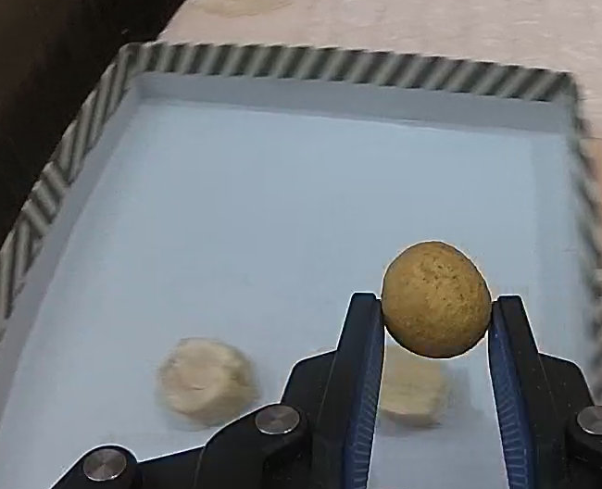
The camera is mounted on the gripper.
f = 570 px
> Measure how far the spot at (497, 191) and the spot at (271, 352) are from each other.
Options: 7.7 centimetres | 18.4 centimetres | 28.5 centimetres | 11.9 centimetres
11.9 centimetres
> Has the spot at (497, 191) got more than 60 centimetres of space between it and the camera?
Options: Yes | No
No
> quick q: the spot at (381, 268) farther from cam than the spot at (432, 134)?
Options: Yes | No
No
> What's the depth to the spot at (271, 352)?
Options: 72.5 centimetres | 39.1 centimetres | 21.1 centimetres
21.1 centimetres
